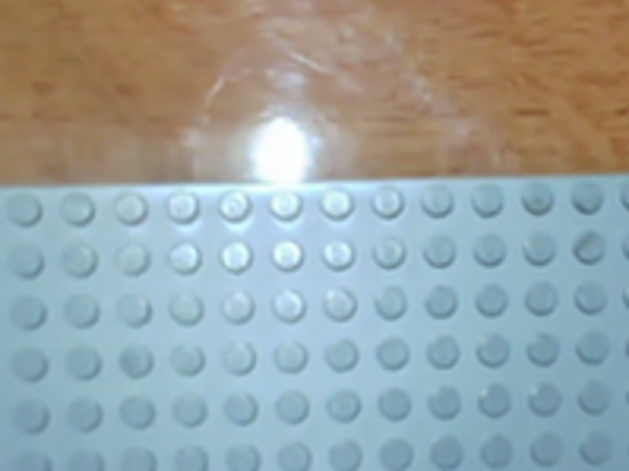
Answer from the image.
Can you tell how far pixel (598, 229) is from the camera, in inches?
8.9
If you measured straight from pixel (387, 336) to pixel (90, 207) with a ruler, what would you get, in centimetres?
5.1
